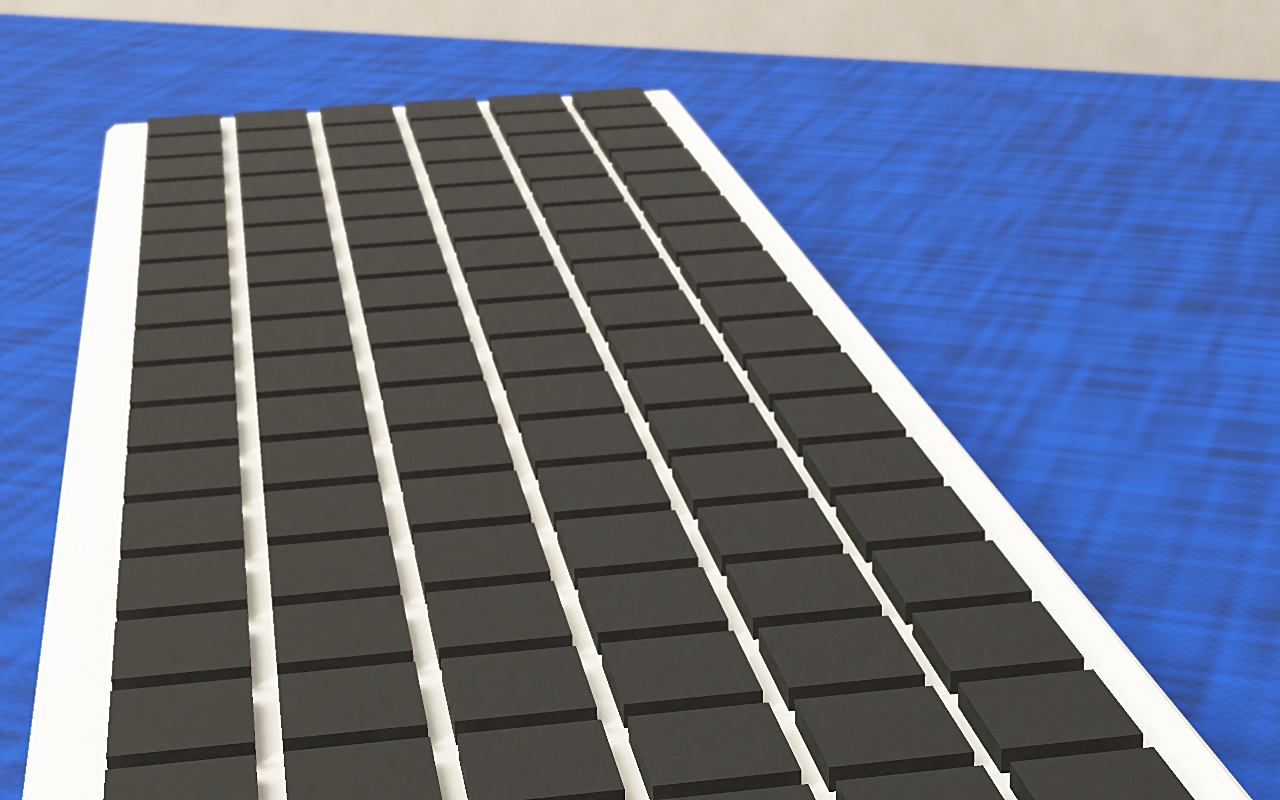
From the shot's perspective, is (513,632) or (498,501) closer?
(513,632)

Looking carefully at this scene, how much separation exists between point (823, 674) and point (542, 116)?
0.907 ft

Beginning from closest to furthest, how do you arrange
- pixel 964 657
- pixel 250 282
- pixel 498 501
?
pixel 964 657
pixel 498 501
pixel 250 282

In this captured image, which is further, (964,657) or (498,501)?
(498,501)

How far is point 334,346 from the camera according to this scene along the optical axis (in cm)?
39.5

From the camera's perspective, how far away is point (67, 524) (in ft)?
1.11

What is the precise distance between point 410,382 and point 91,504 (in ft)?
0.19

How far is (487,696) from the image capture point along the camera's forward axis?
10.97 inches

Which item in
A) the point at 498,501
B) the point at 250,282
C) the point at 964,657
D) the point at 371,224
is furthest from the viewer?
the point at 371,224

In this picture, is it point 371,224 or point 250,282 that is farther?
point 371,224

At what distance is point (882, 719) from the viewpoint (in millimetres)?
271

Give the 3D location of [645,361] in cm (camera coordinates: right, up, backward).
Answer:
(0.1, 0.6, -38.5)

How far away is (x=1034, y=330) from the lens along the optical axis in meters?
0.45

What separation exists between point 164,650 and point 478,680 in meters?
0.04

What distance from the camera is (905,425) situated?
0.36 metres

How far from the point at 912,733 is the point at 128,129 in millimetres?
330

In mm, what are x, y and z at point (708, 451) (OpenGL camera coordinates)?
(10, -7, -350)

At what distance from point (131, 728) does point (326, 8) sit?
220.7cm

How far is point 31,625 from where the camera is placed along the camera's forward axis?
0.34m

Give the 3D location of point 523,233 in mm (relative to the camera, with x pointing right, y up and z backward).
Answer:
(-21, 31, -454)

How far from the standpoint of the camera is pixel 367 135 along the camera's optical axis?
526 millimetres

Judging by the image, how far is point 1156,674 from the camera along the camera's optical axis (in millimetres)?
317

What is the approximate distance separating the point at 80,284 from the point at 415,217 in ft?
0.24
